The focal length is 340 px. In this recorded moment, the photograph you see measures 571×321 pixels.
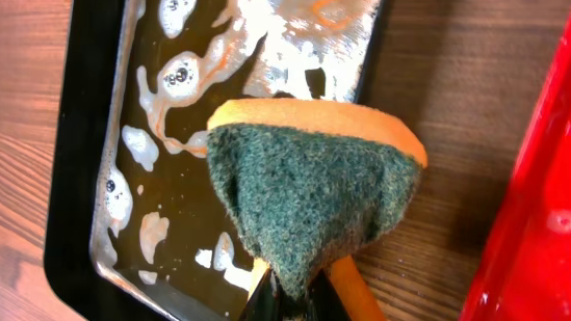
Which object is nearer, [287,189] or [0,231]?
[287,189]

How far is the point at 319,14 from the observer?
169mm

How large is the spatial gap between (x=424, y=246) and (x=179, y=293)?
159 millimetres

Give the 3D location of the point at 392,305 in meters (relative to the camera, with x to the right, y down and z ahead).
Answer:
(0.053, 0.072, 0.164)

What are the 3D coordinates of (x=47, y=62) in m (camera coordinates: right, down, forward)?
(-0.202, -0.083, 0.292)

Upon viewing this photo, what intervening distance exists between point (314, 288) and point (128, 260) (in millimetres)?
211

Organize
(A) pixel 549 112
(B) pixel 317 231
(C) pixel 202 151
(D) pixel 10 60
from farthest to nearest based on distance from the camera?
1. (D) pixel 10 60
2. (C) pixel 202 151
3. (A) pixel 549 112
4. (B) pixel 317 231

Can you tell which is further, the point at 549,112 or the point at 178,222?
the point at 178,222

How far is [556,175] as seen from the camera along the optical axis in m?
0.130

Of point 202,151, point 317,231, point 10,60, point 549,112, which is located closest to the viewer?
point 317,231

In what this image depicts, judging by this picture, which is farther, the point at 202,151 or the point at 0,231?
the point at 0,231

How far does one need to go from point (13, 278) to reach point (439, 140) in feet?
1.324

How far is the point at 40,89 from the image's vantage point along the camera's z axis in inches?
11.75

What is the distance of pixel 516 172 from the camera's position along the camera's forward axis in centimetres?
12.4

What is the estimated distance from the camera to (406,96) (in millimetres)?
158

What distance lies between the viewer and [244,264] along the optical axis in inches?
7.80

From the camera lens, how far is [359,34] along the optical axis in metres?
0.160

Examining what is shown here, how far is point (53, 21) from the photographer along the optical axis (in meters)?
0.286

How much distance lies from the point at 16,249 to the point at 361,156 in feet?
1.264

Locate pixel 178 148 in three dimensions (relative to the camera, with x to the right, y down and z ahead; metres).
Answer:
(-0.068, -0.008, 0.218)

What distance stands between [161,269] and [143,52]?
14.7 cm

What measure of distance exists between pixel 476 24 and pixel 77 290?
0.969 feet

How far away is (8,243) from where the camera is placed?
336 millimetres
